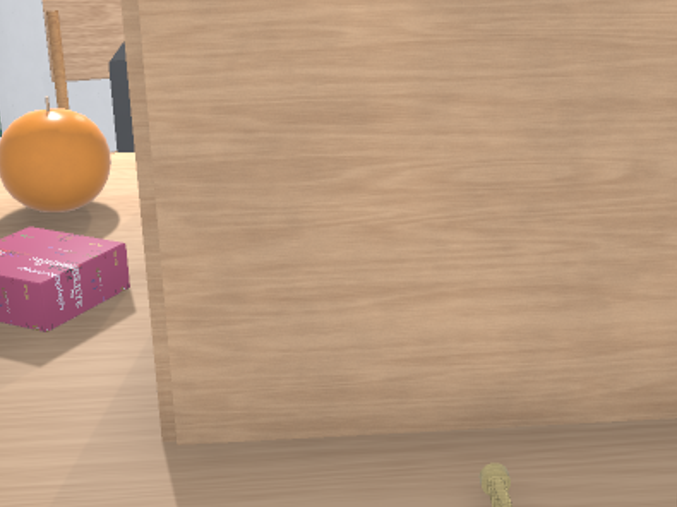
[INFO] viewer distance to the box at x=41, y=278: 25 in
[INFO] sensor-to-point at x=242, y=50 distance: 18 in
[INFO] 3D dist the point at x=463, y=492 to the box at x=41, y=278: 11 in
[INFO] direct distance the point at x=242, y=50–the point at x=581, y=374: 8 in
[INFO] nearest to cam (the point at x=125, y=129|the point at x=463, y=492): the point at x=463, y=492
